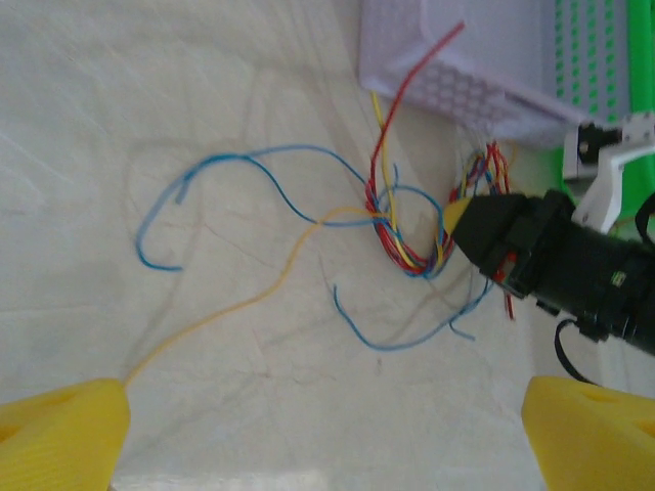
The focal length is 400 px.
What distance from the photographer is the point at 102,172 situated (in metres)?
0.22

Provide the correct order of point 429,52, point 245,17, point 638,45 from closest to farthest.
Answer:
1. point 429,52
2. point 245,17
3. point 638,45

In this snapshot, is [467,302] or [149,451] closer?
[149,451]

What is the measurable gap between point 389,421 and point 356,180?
0.603 feet

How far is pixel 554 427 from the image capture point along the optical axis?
0.271ft

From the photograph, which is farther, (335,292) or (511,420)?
(511,420)

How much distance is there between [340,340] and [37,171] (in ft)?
0.68

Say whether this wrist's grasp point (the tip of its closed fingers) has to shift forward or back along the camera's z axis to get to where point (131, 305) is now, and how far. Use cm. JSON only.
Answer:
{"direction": "forward", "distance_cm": 13.0}

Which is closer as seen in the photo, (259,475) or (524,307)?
(259,475)

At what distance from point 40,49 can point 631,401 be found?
0.28m

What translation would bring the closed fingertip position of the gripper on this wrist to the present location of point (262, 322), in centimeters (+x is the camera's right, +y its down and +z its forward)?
(-3.9, 1.4, 16.6)

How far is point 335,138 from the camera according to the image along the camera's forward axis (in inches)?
11.69

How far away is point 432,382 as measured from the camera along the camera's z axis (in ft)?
1.07

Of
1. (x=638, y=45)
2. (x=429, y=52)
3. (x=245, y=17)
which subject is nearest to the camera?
(x=429, y=52)

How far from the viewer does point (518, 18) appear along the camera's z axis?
0.41 meters

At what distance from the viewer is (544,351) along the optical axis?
40.3 cm

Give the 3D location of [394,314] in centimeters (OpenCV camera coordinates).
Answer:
(5.6, 5.2, 31.2)

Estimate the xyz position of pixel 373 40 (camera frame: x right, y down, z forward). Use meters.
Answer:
(0.038, -0.151, 0.293)

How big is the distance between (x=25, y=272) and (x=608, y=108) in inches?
18.43

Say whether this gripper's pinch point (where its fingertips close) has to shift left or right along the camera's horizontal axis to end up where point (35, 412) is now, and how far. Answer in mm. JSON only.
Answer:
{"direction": "left", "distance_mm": 54}

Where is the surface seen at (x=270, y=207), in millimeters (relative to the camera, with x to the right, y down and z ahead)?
(-34, -26, 268)

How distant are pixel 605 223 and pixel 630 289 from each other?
5.0cm

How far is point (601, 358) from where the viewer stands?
0.45 meters

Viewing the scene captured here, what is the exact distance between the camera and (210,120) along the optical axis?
0.25m

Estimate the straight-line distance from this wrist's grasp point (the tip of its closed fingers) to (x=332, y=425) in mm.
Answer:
205

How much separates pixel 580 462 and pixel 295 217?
221 millimetres

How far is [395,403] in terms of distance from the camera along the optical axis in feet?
1.00
